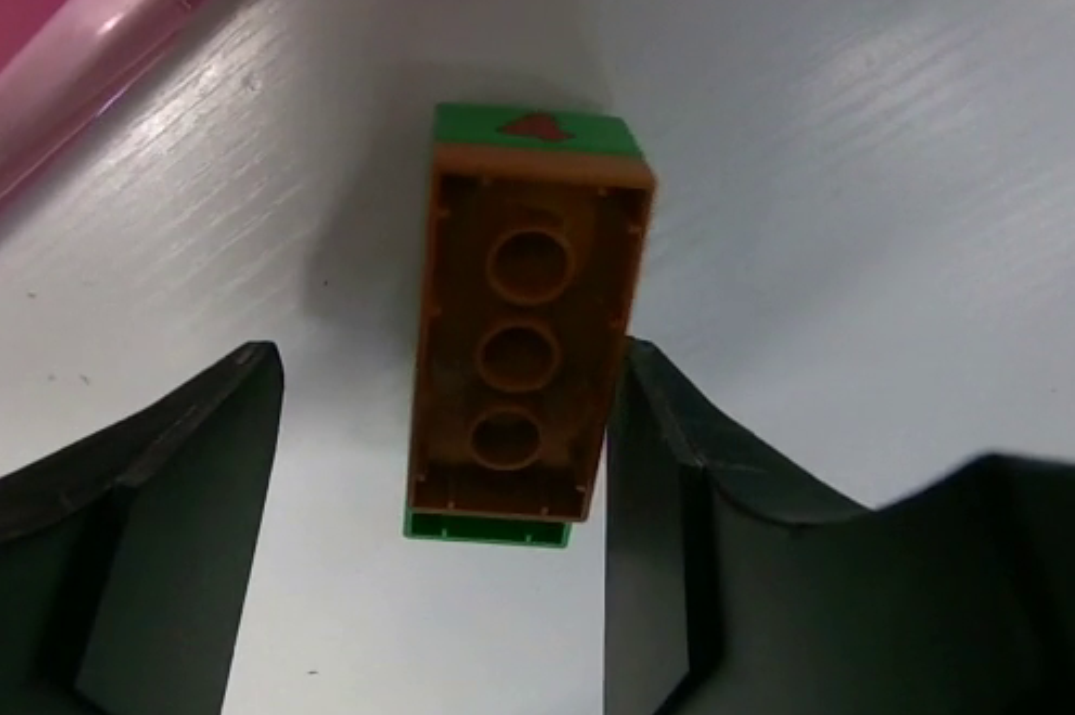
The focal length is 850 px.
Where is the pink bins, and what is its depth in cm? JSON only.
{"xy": [76, 29], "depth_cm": 6.7}
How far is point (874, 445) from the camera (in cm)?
17.7
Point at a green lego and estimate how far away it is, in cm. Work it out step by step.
Pixel: (486, 531)
Edge pixels: (406, 522), (568, 538)
Apparent size = sqrt((568 - 406)**2 + (538 - 522)**2) = 163 px
Real size ~ 2.9 cm
Distance = focal length * real size / apparent size = 850 * 2.9 / 163 = 15.1 cm
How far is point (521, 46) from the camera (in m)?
0.14
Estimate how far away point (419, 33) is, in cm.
13.9
